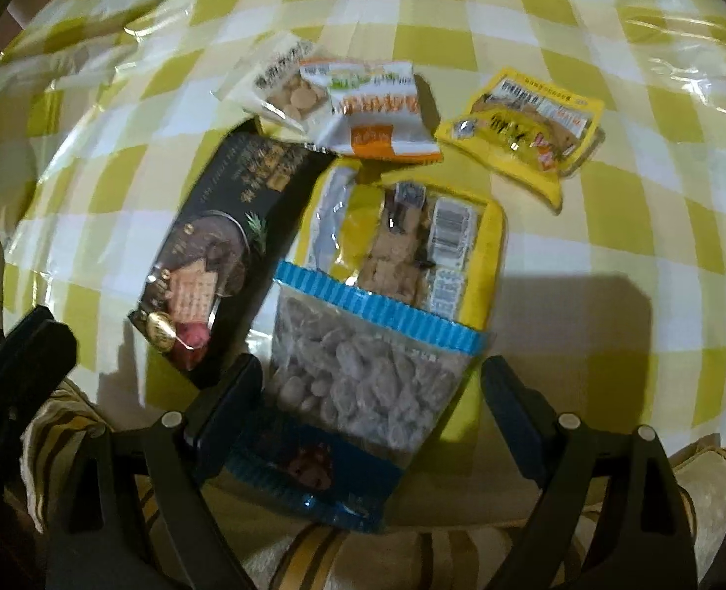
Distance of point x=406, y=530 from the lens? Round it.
10 cm
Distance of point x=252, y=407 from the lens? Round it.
10 cm
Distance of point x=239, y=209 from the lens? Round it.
12 cm
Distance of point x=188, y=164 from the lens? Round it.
15 cm
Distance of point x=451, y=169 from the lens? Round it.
13 cm
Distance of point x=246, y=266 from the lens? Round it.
11 cm
